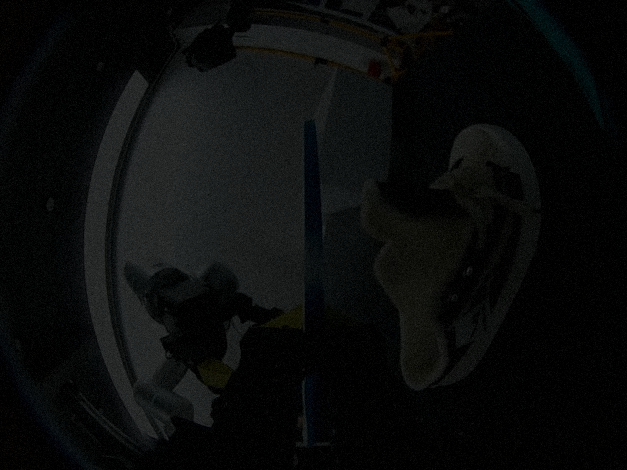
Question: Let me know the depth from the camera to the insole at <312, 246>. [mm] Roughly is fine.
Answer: about 95 millimeters

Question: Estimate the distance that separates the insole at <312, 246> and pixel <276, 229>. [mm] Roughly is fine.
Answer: about 1484 millimeters

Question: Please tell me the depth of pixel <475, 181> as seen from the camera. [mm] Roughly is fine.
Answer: about 101 millimeters

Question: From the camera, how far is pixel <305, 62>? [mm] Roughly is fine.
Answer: about 1533 millimeters

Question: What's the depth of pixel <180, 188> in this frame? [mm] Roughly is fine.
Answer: about 1407 millimeters

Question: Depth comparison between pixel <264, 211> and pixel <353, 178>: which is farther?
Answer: pixel <264, 211>

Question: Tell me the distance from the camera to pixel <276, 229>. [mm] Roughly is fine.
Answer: about 1550 millimeters

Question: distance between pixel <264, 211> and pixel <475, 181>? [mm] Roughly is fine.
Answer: about 1514 millimeters

